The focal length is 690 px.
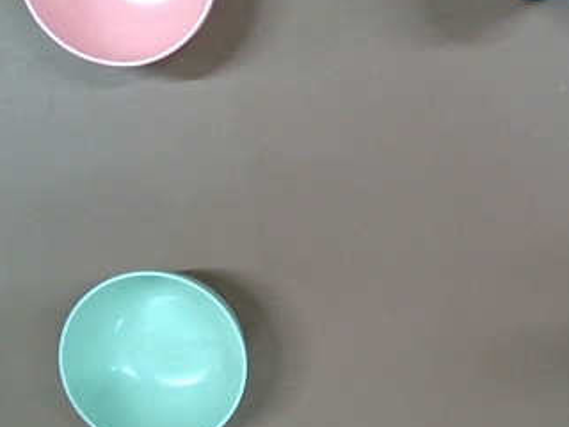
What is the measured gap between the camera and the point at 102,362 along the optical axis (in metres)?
0.549

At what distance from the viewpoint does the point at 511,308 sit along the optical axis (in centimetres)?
51.6

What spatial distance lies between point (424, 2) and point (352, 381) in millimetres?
296

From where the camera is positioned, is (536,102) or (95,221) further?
(95,221)

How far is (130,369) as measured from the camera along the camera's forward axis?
1.843ft

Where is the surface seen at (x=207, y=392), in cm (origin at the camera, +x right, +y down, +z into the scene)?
(-5.8, 13.9, 54.8)

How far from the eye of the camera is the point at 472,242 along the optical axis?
0.514 metres

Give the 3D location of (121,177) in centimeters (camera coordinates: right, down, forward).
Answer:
(-12.2, -2.8, 54.8)

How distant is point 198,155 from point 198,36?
0.088 metres

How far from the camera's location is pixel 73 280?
0.566m

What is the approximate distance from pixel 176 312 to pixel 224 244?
0.214 ft

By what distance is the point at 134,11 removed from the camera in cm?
52.0

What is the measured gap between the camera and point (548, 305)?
1.677ft

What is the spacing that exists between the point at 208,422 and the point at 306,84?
261 millimetres

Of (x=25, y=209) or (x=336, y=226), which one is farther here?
(x=25, y=209)

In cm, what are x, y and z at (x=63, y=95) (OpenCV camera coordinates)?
(-16.4, -8.9, 54.5)

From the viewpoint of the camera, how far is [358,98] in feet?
1.678

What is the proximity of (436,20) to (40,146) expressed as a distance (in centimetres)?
31.4

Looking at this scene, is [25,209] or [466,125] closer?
[466,125]

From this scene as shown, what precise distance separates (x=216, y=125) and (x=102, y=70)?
0.308 feet

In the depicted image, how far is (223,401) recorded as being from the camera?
0.528 meters
